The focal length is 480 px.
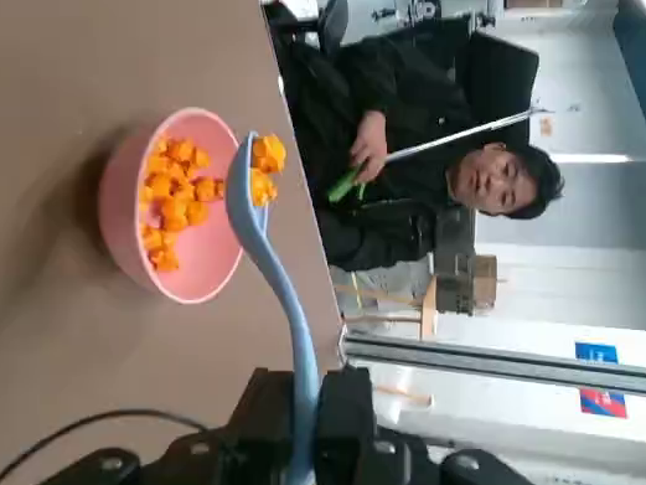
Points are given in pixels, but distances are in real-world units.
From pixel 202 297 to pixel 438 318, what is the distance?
13.236 ft

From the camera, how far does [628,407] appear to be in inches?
130.70

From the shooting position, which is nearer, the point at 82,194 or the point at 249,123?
the point at 82,194

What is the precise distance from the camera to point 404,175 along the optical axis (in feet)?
3.980

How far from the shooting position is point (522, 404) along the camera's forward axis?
3.499m

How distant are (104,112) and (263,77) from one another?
0.260 meters

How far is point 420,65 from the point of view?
1.199m

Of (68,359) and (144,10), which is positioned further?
(144,10)

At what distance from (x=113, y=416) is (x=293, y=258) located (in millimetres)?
354

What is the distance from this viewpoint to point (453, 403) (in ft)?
11.933

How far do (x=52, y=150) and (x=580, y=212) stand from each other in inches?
236.71

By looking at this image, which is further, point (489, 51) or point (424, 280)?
point (424, 280)

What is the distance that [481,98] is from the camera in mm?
1300

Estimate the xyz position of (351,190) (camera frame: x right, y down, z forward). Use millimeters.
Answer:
(70, -126, 1160)

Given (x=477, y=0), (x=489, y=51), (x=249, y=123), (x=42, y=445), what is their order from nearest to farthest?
(x=42, y=445) → (x=249, y=123) → (x=489, y=51) → (x=477, y=0)

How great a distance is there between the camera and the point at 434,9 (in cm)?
193.9

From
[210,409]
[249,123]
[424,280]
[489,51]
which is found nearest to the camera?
[210,409]

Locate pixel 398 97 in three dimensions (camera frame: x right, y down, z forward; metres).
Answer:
(0.186, -0.357, 1.170)

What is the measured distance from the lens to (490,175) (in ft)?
4.058

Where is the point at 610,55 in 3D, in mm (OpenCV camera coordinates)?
(4257, -2776, 6874)

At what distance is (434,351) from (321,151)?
51.0 cm

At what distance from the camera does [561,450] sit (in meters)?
3.476

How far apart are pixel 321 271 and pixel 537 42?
813.5 cm
